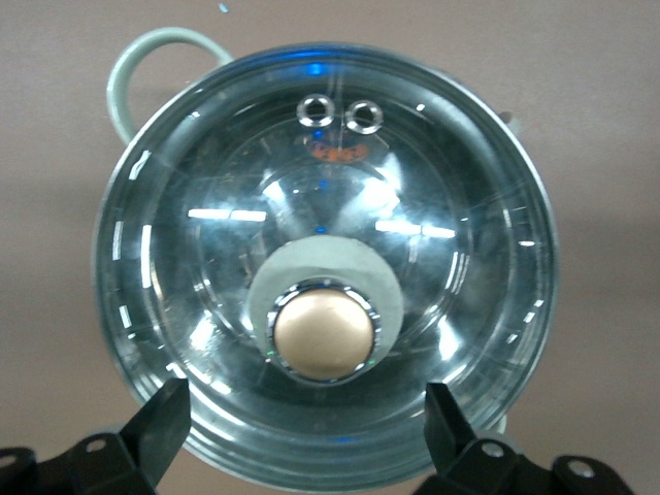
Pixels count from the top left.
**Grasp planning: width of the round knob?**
I'd estimate 37 mm.

